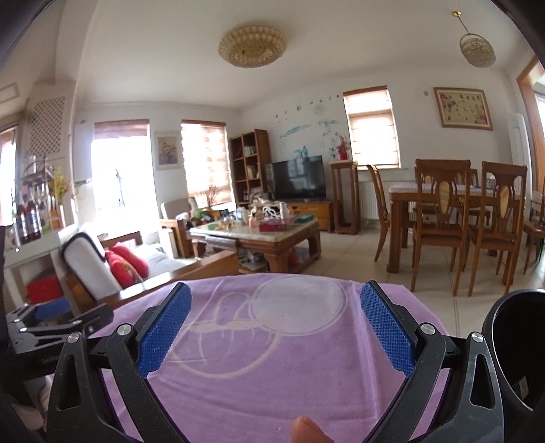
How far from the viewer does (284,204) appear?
2229mm

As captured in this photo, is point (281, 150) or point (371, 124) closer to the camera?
point (371, 124)

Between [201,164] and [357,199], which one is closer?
[357,199]

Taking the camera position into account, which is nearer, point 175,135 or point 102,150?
point 102,150

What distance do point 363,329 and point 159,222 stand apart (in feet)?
12.04

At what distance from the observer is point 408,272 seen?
65.92 inches

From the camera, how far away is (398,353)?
61 mm

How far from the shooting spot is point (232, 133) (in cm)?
452.0

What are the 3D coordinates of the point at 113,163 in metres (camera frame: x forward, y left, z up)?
(2.605, 2.624, 1.064)

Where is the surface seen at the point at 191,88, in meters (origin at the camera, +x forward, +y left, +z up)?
(2.985, 1.465, 2.516)

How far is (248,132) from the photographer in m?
4.14

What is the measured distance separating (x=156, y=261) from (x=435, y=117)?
4.21 metres

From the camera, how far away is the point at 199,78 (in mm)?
2716

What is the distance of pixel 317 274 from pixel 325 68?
3.25 meters

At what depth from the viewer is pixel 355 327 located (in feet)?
0.76

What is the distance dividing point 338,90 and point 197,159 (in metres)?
3.02

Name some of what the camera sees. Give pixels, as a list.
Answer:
- black bin (518, 344)

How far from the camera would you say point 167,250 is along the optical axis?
9.942ft
